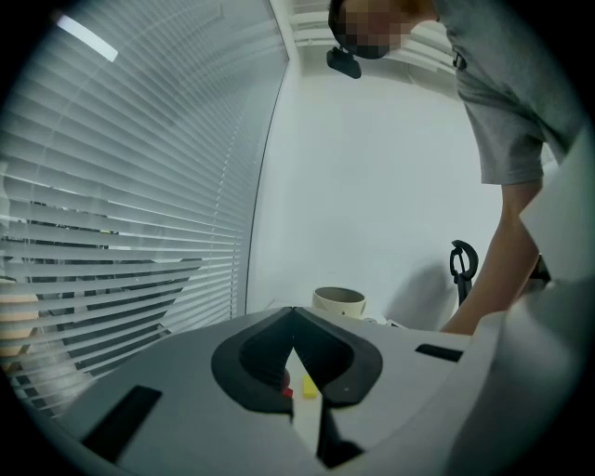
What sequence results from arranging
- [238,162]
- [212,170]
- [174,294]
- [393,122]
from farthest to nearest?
[393,122], [238,162], [212,170], [174,294]

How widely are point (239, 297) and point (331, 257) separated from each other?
48.1cm

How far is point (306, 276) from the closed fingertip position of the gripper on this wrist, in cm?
65.3

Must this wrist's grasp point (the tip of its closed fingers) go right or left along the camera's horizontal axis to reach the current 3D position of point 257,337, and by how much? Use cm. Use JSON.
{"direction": "left", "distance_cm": 2.9}

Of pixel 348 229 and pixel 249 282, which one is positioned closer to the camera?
pixel 249 282

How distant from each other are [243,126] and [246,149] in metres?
0.083

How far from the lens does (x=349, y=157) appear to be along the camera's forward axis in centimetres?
69.3

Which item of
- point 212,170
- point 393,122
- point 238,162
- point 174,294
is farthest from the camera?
point 393,122

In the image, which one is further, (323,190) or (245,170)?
(323,190)

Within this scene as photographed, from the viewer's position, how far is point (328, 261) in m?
0.727

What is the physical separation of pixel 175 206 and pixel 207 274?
0.646ft

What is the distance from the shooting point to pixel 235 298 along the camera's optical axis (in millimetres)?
460

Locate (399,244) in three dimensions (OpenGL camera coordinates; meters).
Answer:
(0.570, -0.040, -0.683)

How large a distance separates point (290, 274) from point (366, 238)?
1.494 feet

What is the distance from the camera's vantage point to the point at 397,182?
670mm

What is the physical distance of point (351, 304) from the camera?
0.358m

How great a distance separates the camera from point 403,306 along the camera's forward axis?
2.277ft

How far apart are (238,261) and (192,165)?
0.337 meters

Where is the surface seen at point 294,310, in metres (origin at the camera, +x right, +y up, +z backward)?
(-0.002, -0.053, -0.097)

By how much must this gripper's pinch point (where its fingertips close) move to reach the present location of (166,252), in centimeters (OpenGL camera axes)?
(-27.6, 2.3, -11.6)

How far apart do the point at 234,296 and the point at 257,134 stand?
65.2 cm

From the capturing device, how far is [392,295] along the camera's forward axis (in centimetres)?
69.7

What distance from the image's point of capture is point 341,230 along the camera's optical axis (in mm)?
713

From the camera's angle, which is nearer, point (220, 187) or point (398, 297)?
point (220, 187)

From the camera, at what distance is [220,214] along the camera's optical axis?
382mm

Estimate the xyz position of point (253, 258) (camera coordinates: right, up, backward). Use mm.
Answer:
(-166, -80, -515)

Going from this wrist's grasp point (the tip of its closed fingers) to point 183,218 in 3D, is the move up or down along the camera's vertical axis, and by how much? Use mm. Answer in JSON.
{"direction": "up", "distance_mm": 98}
